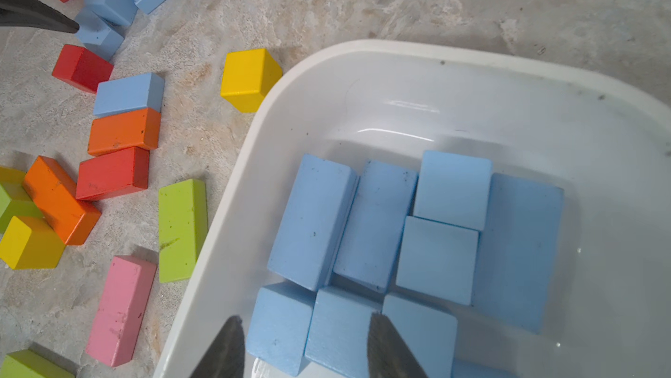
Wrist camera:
<question>Find which of the green brick at (182, 199) and the blue block at (320, 199) lies farther from the camera. Use a full sentence.</question>
<answer>Between the blue block at (320, 199) and the green brick at (182, 199), the one that lies farther from the camera is the green brick.</answer>
<question>What distance is there between the green brick at (182, 199) and the pink block at (110, 344), in inches? Round it. Use a full sentence.</question>
<answer>Taking depth into account, the green brick at (182, 199) and the pink block at (110, 344) are 4 in apart.</answer>
<question>Planning a pinch grasp: is the blue block at (320, 199) narrower than the 2 in finger gap? (Y/N)</question>
<answer>Y</answer>
